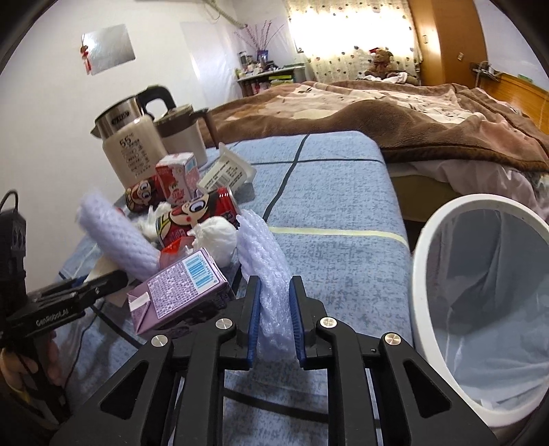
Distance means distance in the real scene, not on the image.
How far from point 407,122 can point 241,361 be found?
0.594m

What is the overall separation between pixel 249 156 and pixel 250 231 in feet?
0.849

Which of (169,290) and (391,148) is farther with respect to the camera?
(391,148)

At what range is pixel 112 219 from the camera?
0.155m

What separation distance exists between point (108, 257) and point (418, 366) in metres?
0.240

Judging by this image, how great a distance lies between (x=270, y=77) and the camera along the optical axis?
1.959 m

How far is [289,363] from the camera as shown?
0.117 metres

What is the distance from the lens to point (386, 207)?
0.199 metres

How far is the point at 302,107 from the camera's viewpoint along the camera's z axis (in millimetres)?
815

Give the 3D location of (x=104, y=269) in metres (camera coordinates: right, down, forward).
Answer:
(-0.167, 0.038, 0.157)

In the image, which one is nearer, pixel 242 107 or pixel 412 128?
pixel 412 128

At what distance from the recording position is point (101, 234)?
14.5 centimetres

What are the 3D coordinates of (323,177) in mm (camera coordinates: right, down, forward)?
(65, -69, 264)

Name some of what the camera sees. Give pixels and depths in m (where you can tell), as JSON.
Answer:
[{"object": "purple drink carton", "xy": [178, 284], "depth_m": 0.120}, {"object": "red cartoon can", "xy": [195, 212], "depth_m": 0.190}, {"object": "white-rimmed bin", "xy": [480, 291]}, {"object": "brown blanket", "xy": [394, 113], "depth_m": 0.428}]

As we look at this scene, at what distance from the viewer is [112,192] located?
1051 mm

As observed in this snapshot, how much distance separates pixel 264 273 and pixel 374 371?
0.084 meters

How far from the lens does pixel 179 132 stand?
0.342 m

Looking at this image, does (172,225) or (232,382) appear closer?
(232,382)
